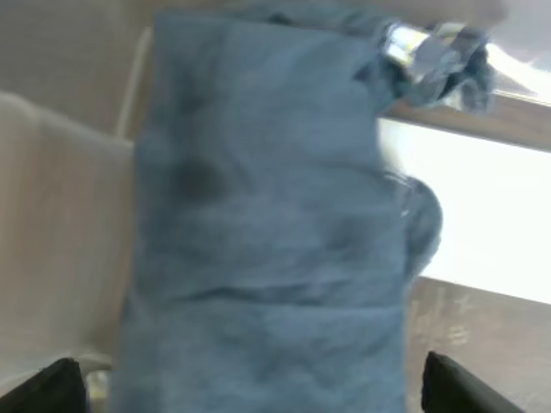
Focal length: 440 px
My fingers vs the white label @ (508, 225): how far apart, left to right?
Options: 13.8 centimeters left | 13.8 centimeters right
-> 13.8 centimeters right
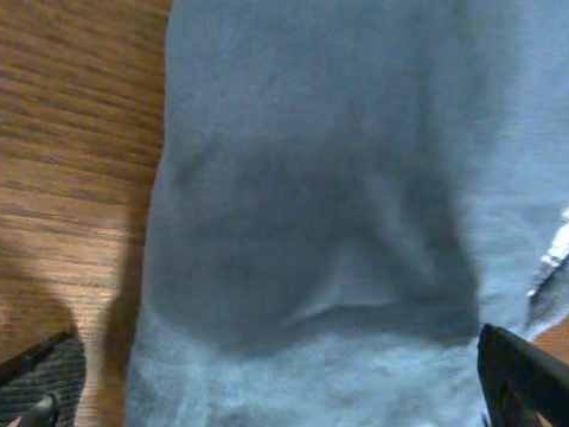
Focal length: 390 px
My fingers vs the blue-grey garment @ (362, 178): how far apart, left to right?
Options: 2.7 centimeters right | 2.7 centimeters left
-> 2.7 centimeters right
